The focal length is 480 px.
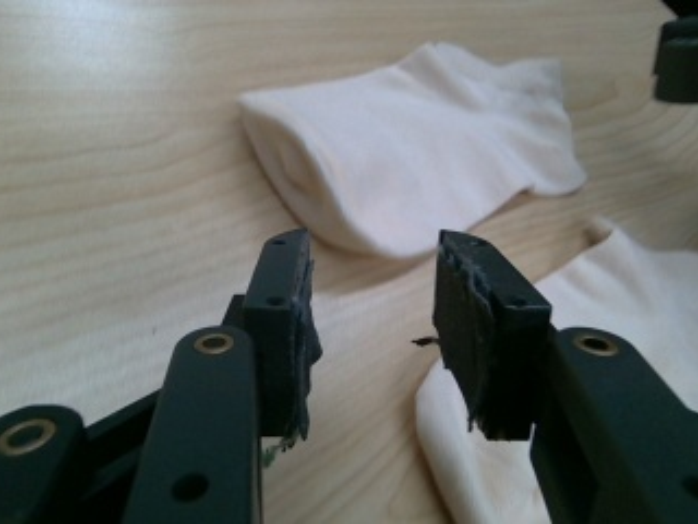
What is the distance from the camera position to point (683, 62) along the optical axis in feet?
0.641

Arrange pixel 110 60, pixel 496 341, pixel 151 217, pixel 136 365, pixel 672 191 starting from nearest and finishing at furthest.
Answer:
pixel 496 341 < pixel 136 365 < pixel 151 217 < pixel 110 60 < pixel 672 191

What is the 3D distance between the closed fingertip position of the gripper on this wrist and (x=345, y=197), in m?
0.049

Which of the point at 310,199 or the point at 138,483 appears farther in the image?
the point at 310,199

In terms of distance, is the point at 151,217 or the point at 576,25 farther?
the point at 576,25

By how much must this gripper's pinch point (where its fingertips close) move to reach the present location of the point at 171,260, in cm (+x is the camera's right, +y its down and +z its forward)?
(-5.4, -0.2, 1.8)

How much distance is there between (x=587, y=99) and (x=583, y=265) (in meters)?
0.134

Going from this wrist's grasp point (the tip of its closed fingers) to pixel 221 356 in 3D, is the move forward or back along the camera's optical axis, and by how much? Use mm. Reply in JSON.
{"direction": "back", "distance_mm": 43}

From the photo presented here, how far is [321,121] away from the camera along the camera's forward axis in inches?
6.74

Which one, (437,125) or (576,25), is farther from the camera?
(576,25)

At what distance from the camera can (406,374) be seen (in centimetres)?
14.3

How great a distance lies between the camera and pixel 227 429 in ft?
0.184

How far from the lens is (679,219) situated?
0.257 m

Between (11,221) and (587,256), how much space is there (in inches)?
8.24

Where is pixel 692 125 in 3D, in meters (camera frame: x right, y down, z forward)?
(0.232, -0.092, 0.329)

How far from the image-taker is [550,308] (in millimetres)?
75

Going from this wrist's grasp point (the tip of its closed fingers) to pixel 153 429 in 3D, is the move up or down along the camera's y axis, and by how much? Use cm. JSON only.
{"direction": "down", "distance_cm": 1.8}

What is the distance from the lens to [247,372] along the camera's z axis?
0.216 ft

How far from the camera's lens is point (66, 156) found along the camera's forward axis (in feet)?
0.435

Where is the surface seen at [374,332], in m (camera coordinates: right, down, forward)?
(0.007, 0.022, 0.145)

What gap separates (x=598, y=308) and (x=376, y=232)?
0.102 meters

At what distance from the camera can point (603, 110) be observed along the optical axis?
0.940ft

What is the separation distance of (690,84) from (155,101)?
0.208m

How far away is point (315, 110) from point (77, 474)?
145 millimetres

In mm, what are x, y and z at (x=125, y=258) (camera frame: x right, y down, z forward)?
(-61, -1, 125)

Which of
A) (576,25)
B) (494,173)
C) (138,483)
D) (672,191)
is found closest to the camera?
(138,483)

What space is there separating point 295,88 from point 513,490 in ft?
0.507
